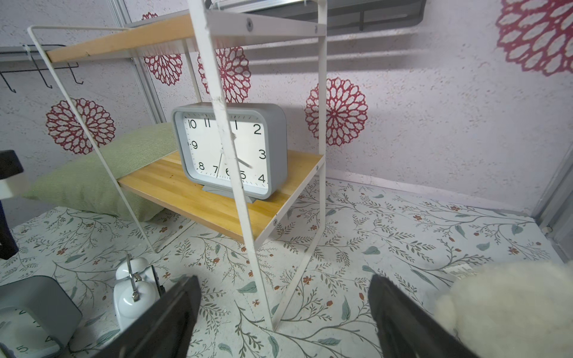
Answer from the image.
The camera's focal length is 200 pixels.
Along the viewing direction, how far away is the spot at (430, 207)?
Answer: Roughly 449 millimetres
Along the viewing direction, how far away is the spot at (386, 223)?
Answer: Roughly 422 millimetres
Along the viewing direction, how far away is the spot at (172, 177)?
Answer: Roughly 326 millimetres
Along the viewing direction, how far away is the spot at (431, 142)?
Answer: Roughly 471 millimetres
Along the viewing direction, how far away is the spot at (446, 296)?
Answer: Roughly 247 millimetres
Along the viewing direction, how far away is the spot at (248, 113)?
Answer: Roughly 212 millimetres
